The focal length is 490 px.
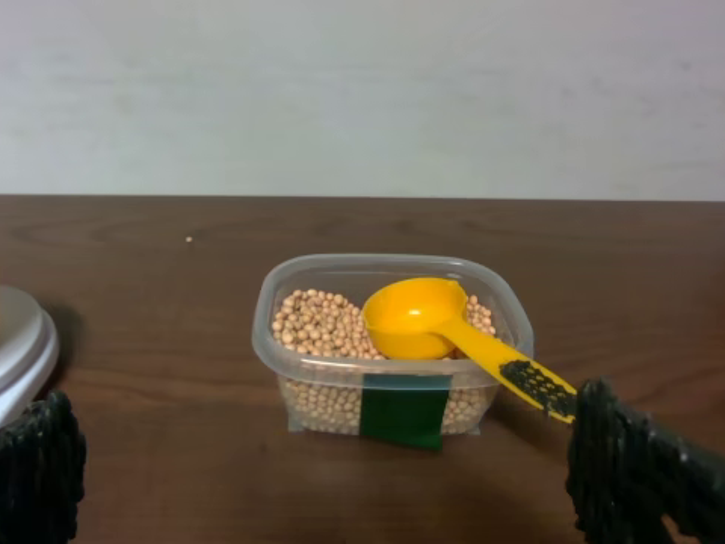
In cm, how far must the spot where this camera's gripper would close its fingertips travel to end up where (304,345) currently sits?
18.6

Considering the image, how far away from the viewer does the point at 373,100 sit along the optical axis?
0.565 m

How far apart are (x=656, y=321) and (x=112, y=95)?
58.2cm

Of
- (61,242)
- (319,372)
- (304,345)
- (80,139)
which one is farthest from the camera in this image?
(80,139)

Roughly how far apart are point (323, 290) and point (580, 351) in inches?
7.63

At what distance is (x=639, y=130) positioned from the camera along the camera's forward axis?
2.010 ft

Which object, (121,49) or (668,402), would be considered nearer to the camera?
(668,402)

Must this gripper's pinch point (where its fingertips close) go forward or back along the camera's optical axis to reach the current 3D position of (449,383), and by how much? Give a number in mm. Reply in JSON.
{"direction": "forward", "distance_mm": 163}

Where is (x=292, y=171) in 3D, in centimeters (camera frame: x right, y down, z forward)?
(-8.7, -12.4, 60.0)

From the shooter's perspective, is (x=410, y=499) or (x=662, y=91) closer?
(x=410, y=499)

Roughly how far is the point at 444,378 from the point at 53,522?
199 mm

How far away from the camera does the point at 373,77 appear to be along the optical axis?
1.813ft

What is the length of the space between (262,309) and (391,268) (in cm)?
10.2

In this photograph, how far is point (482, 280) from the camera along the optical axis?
334 millimetres

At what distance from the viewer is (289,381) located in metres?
0.266

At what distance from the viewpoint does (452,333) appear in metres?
0.274

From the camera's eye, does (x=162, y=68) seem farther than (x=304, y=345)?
Yes

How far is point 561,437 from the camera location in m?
0.305

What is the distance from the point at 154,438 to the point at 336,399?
0.118 meters

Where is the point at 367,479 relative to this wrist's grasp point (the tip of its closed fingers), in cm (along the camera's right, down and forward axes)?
(1.2, 8.1, 18.0)

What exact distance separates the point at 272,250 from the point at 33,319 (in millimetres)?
226

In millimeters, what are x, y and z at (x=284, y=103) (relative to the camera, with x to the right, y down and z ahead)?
(-90, -194, 557)

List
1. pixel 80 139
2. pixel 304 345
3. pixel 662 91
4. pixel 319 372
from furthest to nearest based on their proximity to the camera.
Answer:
pixel 662 91, pixel 80 139, pixel 304 345, pixel 319 372

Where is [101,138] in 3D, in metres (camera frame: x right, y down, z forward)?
(-0.311, -0.160, 0.556)

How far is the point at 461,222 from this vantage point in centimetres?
55.2

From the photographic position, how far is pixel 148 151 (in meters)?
0.570

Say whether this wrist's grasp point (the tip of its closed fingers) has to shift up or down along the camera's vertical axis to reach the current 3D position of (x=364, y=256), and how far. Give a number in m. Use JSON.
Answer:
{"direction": "up", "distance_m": 0.045}
